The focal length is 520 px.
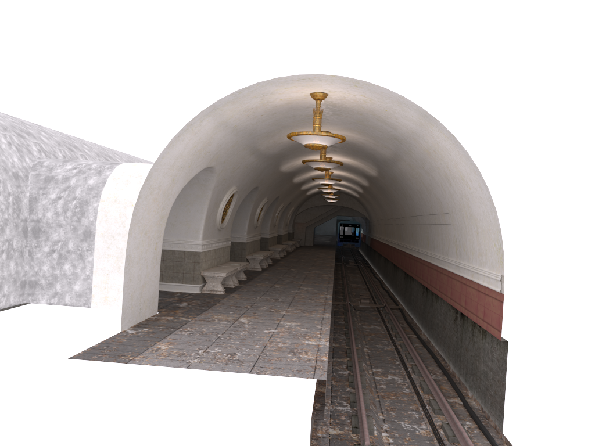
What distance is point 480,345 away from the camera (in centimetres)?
870

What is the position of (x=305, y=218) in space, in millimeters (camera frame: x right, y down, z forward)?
(612, -317, 37432)

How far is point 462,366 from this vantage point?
32.1 feet

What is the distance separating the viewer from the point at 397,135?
1002cm

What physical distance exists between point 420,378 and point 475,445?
2934mm

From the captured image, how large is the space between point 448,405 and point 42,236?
7698 millimetres

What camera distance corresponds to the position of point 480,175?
7459mm

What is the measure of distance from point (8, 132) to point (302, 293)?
746 cm

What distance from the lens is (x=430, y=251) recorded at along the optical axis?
13266mm

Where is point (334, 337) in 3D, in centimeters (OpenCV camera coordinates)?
(93, 287, 1293)

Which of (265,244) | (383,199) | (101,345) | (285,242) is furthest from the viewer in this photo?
(285,242)

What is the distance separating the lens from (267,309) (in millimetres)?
10516

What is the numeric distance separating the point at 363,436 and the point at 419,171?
6208 mm

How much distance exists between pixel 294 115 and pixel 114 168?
3717 mm

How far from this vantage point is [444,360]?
11.0m

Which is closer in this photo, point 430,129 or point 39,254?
point 430,129

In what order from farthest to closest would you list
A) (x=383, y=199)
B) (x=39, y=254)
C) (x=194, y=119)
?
(x=383, y=199) > (x=39, y=254) > (x=194, y=119)

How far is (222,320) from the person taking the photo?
908 centimetres

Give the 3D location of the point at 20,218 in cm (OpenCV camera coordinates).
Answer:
(-507, -9, 941)

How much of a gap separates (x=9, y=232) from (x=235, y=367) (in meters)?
5.38

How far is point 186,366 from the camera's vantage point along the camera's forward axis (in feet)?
20.5

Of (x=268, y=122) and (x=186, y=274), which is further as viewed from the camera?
(x=186, y=274)
